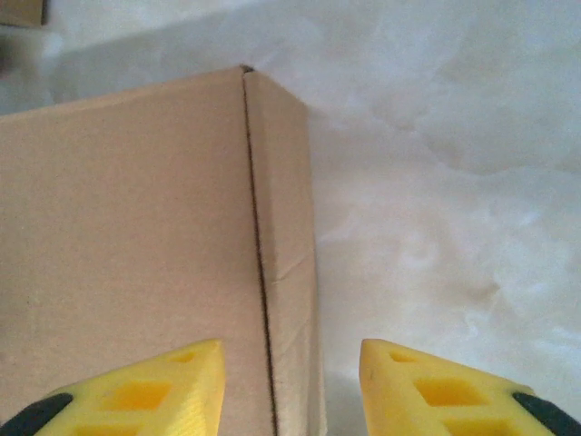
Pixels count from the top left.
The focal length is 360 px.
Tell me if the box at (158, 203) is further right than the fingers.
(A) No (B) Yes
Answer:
A
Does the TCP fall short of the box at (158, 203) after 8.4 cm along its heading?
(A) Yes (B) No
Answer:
B
